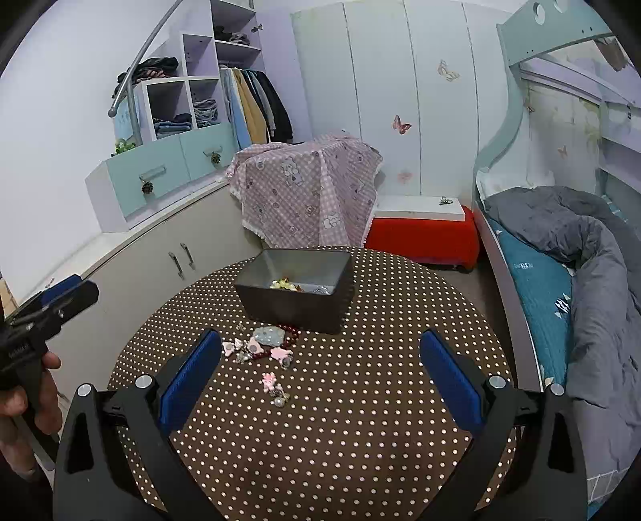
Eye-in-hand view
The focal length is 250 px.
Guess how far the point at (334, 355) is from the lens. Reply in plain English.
The point at (334, 355) sits 277 mm from the camera.

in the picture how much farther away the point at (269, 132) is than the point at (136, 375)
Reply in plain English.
Relative to the point at (136, 375), the point at (269, 132) is further back by 1068 mm.

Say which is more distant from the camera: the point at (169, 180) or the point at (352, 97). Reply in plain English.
Of the pair the point at (169, 180) and the point at (352, 97), the one farther out is the point at (352, 97).

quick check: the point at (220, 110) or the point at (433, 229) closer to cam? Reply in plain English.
Of the two, the point at (220, 110) and the point at (433, 229), the one nearest the camera is the point at (220, 110).

